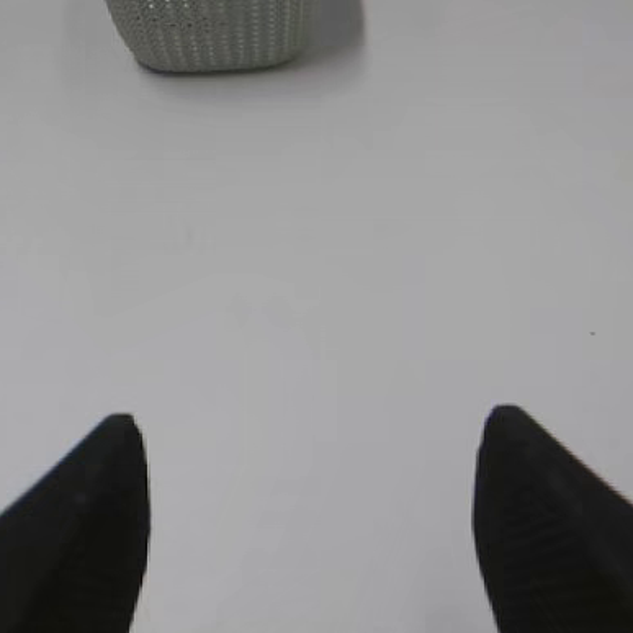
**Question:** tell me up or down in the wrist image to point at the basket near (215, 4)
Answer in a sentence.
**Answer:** To point right at the basket, the image-frame shift for the gripper is up.

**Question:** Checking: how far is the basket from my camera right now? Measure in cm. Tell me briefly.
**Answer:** From the lens, the basket is about 48.8 centimetres away.

